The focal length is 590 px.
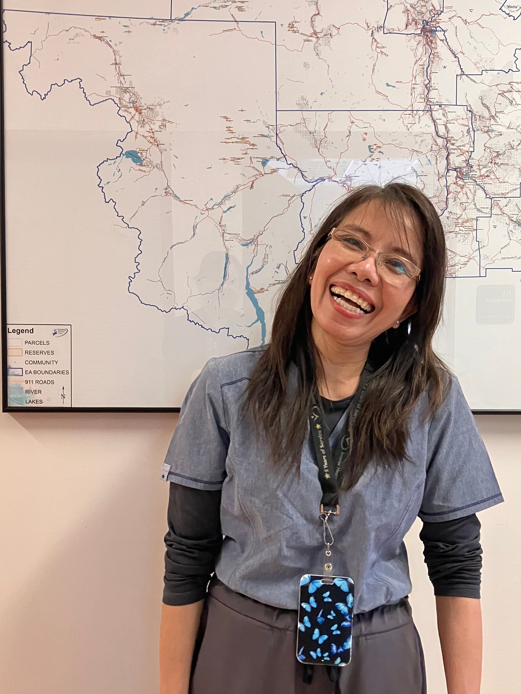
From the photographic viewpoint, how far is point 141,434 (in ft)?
4.44

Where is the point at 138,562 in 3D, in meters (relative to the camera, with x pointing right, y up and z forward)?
(-0.28, -0.50, 1.36)

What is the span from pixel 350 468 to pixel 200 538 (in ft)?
0.97

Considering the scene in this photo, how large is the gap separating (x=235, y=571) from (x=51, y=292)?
0.73 m

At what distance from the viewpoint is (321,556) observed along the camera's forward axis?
97 cm

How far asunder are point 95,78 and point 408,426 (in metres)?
0.98

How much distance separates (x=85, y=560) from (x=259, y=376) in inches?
26.9

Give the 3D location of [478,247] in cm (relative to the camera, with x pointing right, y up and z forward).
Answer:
(49, 22, 133)

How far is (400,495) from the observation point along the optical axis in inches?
38.7

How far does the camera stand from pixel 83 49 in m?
1.30

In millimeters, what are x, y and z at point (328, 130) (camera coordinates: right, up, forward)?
(149, 470, 1313)

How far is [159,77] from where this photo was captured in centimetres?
131

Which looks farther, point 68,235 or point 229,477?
point 68,235

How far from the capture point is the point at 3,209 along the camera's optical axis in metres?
1.31

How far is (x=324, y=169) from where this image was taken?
1.31 m

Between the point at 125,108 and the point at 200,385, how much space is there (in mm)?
664

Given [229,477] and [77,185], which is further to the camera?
[77,185]

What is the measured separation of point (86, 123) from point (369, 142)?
0.62 m

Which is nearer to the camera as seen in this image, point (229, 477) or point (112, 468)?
point (229, 477)

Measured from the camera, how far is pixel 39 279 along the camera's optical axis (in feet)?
4.31

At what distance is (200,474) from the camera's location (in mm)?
1008
